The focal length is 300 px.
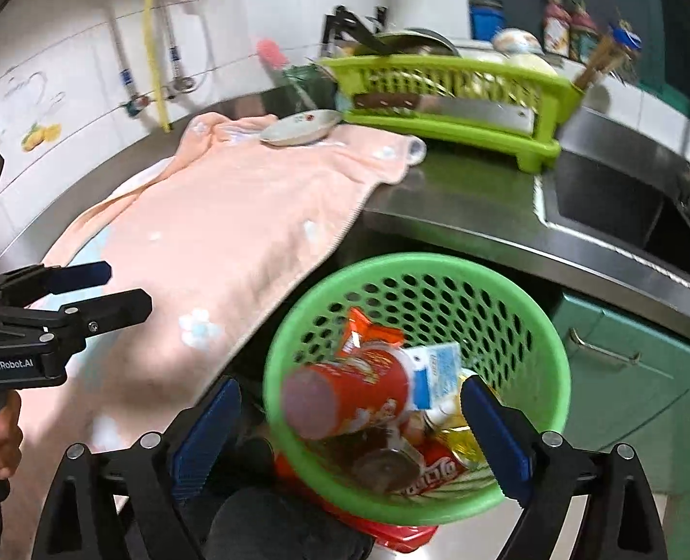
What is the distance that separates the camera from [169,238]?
366 millimetres

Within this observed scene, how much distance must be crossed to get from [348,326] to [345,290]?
43 mm

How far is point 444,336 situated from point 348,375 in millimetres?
211

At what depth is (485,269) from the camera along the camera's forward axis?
300 millimetres

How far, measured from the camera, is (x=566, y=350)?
32.0 cm

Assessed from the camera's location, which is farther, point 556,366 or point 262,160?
point 262,160

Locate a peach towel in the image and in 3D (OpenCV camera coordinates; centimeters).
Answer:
[233,230], at (-13.7, -6.2, 34.6)

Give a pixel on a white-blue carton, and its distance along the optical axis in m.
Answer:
(434, 370), 0.280 m

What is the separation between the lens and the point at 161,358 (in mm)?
222

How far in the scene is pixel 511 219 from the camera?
317 mm

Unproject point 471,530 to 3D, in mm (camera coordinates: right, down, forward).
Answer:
(330, 643, 515)

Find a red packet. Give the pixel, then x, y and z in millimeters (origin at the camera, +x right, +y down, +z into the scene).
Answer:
(439,472), at (101, 204, 257)

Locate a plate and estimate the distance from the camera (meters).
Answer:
(301, 125), 0.629 meters

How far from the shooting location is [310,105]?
2.207ft

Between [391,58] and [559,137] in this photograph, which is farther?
[559,137]

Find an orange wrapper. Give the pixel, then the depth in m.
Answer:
(366, 329), 0.335 m

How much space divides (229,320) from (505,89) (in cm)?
48.6

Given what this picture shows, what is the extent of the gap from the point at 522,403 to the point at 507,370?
5.5 cm

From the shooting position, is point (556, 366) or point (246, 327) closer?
point (556, 366)

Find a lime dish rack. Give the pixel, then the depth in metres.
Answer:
(451,99), 0.380 metres

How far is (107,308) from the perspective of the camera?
112mm

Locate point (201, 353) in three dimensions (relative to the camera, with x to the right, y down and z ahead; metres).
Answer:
(-0.133, 0.066, 0.247)

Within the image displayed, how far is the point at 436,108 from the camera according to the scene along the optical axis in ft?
1.332
